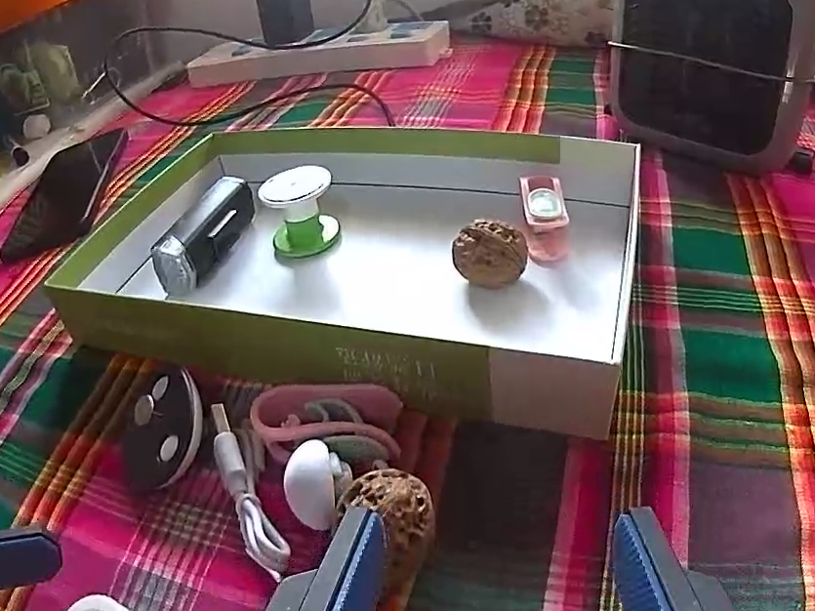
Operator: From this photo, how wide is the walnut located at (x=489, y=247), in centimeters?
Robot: About 3.0 cm
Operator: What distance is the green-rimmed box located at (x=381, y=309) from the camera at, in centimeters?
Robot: About 23.9 cm
